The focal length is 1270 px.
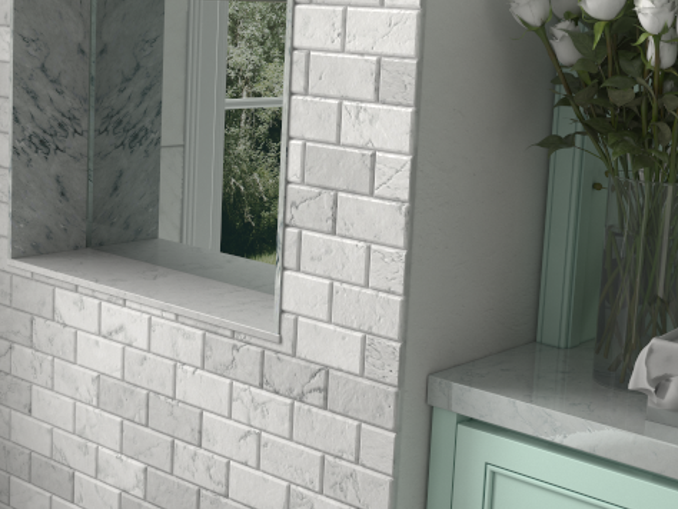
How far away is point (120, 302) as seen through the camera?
220cm

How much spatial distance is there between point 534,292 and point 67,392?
88 cm

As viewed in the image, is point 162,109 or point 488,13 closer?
point 488,13

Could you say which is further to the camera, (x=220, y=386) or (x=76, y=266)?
(x=76, y=266)

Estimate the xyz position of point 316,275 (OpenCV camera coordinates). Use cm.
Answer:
(-3, 3, 190)

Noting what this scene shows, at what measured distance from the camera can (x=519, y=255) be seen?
79.4 inches

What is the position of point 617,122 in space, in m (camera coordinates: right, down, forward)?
(0.39, -0.19, 1.80)

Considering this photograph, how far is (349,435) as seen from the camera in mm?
1890

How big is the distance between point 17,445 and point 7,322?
0.24 m

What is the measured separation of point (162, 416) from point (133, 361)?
0.11 m

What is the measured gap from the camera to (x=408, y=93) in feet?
5.73

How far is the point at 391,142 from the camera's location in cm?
177

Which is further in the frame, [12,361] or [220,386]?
[12,361]

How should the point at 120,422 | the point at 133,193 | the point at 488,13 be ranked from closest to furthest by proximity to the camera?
the point at 488,13 < the point at 120,422 < the point at 133,193

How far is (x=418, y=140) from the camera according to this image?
176cm

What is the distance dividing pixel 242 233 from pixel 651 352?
819 mm

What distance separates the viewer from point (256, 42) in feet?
7.11

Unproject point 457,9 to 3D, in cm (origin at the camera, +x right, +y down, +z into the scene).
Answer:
(17, -35, 178)

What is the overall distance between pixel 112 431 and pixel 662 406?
3.30ft

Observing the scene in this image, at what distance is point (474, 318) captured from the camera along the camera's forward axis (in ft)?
6.38

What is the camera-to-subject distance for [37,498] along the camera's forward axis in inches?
95.6

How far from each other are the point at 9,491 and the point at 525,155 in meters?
1.24

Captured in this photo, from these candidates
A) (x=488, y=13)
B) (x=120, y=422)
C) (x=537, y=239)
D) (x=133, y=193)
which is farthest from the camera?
(x=133, y=193)
